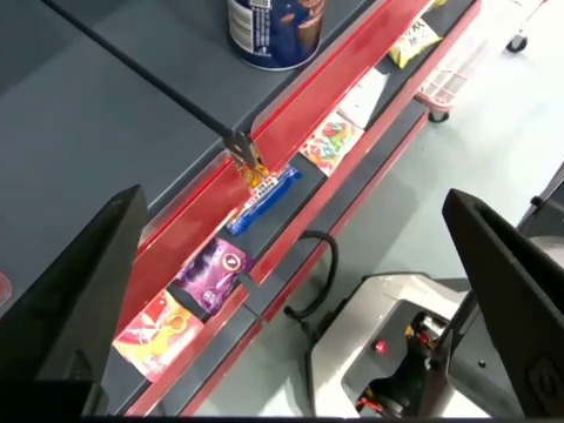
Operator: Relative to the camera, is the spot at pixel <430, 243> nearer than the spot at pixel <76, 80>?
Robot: no
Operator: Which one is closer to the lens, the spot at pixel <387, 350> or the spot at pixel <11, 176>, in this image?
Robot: the spot at pixel <11, 176>
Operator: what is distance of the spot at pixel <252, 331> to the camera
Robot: ~98.8 centimeters
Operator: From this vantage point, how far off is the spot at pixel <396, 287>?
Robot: ~96.4 centimeters
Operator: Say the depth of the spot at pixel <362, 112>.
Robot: ~75.7 centimeters
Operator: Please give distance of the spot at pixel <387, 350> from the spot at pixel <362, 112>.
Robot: ~54.9 centimeters
